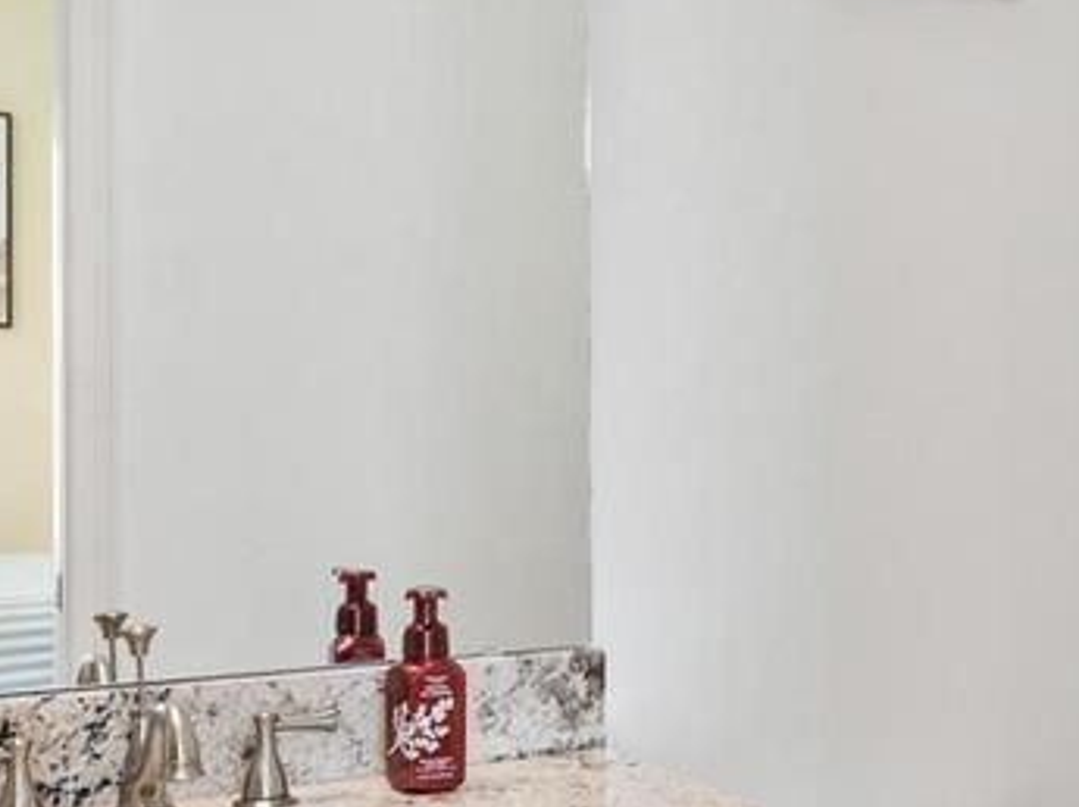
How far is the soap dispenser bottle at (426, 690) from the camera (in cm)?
138.3
